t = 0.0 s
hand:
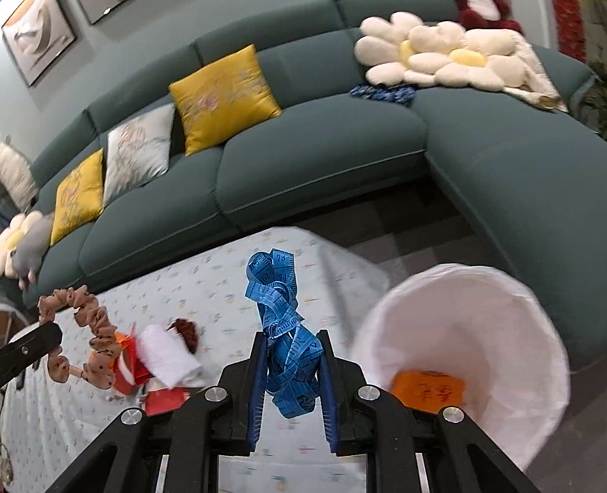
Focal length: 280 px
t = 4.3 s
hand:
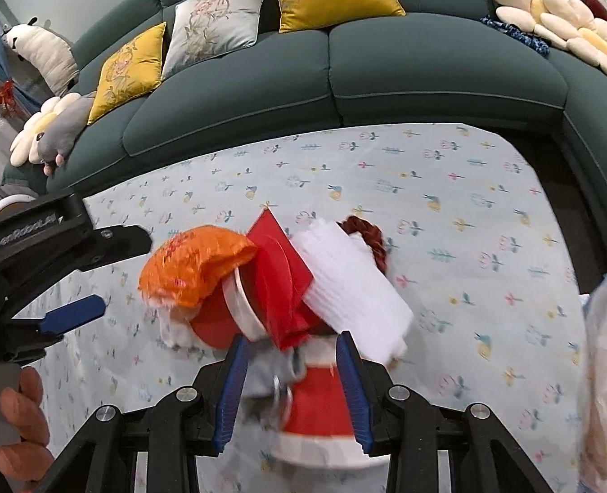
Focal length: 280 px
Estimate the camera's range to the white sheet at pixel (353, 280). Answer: 17.3 cm.
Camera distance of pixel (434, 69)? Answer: 51.6 cm.
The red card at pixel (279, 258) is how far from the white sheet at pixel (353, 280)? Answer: 4.9 cm.
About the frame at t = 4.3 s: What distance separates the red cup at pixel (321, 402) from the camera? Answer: 15.2 cm.
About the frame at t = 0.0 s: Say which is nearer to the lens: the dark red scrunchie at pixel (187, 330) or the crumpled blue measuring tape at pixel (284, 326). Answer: The crumpled blue measuring tape.
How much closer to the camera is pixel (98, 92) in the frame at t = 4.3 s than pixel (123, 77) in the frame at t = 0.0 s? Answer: 23.4 cm.
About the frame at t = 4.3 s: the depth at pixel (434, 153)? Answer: 27.6 cm.
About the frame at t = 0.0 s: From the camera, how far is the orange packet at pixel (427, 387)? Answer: 39.2 cm.
